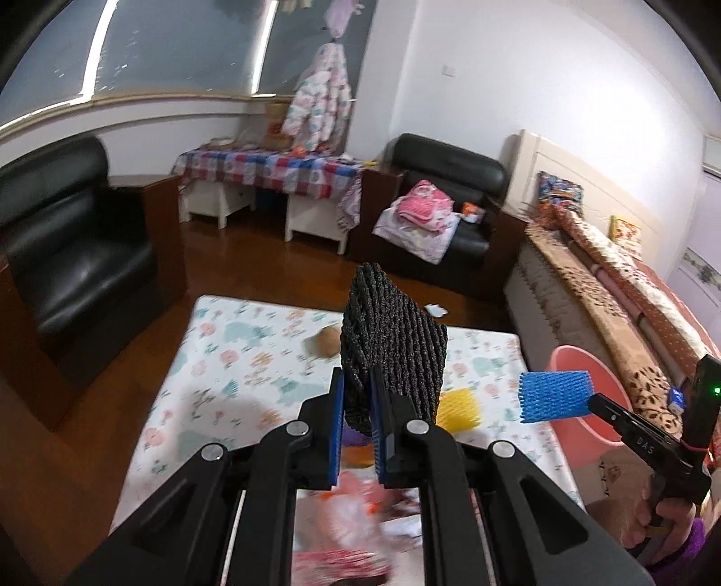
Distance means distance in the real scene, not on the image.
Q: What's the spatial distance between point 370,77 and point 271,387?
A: 2.07m
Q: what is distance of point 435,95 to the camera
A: 1.53m
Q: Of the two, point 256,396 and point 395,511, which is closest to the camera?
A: point 395,511
